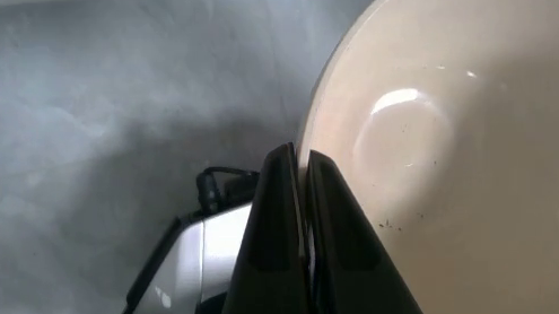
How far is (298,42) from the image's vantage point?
0.700 meters

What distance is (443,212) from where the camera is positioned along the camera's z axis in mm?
167

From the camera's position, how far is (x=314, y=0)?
702 millimetres

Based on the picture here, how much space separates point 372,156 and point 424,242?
4.6 cm

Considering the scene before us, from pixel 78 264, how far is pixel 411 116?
0.630m

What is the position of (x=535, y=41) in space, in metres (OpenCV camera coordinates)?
(0.096, -0.043, 0.141)

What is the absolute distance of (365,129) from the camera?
158mm

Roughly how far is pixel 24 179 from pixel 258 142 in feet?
1.284

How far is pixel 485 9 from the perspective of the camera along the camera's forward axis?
0.443ft

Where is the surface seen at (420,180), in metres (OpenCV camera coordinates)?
(0.063, 0.011, 0.166)

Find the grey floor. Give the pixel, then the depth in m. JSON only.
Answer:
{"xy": [47, 139], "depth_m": 0.580}

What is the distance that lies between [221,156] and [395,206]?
528mm

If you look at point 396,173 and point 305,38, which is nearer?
point 396,173

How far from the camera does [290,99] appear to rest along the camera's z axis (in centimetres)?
70.3

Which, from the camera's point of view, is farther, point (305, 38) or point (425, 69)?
point (305, 38)

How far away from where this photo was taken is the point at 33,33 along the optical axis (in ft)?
1.840

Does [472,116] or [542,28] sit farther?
[472,116]

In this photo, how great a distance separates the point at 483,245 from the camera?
160 mm

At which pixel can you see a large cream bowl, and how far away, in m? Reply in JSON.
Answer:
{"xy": [477, 162], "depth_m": 0.165}
